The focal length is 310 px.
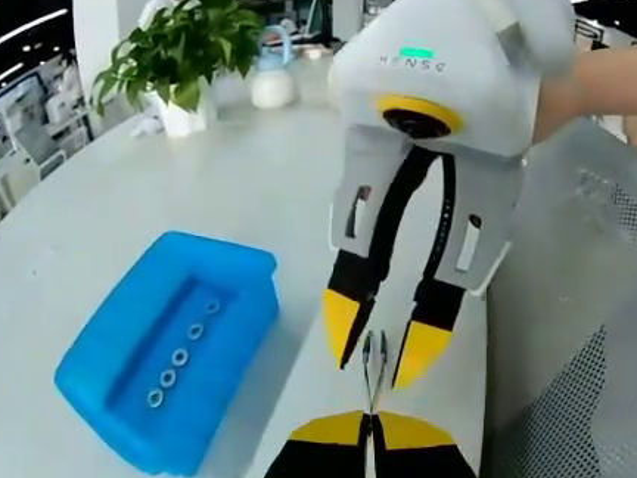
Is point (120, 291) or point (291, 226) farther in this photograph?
point (291, 226)

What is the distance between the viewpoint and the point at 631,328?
11.7 centimetres

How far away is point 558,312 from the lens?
18.5 centimetres

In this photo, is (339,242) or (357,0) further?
(357,0)

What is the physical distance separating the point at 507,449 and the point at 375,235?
17.7 centimetres

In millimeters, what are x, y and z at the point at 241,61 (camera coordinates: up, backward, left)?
(376, -575, 180)

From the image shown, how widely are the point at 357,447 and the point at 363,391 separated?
0.394 feet

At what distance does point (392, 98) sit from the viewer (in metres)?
0.081

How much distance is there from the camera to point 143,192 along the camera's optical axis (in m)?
0.451

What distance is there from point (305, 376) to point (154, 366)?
0.416 ft

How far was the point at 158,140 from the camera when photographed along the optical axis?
2.130 feet

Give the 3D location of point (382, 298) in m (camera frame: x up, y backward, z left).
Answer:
(-0.049, -0.248, -0.052)

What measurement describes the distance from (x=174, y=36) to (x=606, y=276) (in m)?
0.704

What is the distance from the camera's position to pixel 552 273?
0.668 ft

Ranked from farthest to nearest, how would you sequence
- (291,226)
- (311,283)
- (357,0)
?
(357,0), (291,226), (311,283)

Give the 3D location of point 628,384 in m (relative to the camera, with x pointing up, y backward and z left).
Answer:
(-0.089, -0.103, -0.188)

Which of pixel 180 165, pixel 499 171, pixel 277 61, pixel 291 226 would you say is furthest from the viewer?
pixel 277 61

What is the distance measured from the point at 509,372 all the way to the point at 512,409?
1.31 inches

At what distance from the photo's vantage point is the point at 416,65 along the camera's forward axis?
7.2 cm

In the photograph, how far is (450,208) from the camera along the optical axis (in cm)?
13.0

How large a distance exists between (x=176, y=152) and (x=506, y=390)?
0.644 metres

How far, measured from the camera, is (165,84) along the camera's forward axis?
511mm

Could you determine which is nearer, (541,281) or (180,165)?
(541,281)
